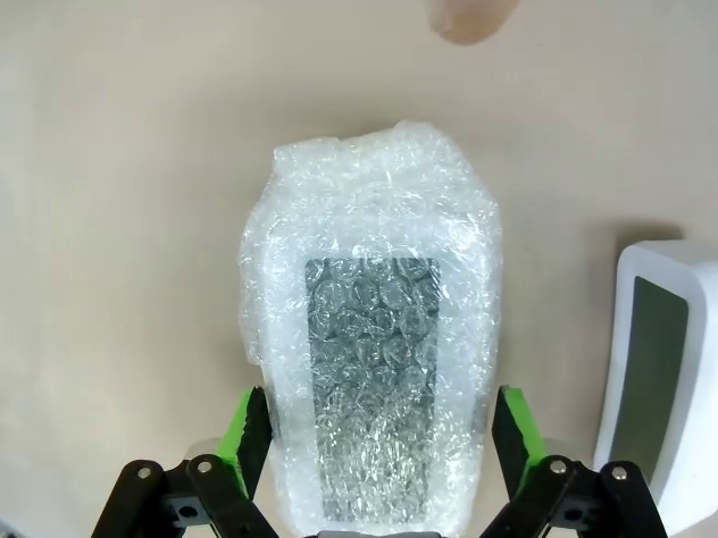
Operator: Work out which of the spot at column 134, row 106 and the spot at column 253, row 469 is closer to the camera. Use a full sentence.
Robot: Looking at the spot at column 134, row 106 and the spot at column 253, row 469, what sits nearer the lens is the spot at column 253, row 469.
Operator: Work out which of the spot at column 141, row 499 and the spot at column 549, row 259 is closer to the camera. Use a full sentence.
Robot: Looking at the spot at column 141, row 499 and the spot at column 549, row 259, what sits nearer the lens is the spot at column 141, row 499.
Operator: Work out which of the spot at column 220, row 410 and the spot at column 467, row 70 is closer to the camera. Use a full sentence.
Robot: Looking at the spot at column 220, row 410 and the spot at column 467, row 70, what sits nearer the lens is the spot at column 467, row 70.
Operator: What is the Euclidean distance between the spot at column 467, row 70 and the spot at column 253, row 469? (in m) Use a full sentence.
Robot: The distance separating the spot at column 467, row 70 and the spot at column 253, row 469 is roughly 0.166 metres.
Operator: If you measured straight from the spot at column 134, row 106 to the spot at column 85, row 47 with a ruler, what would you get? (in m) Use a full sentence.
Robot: The spot at column 85, row 47 lies at a distance from the spot at column 134, row 106 of about 0.053 metres.
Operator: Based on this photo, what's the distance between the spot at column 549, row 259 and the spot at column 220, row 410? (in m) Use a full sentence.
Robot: Going straight from the spot at column 549, row 259 to the spot at column 220, row 410 covers 0.174 metres.
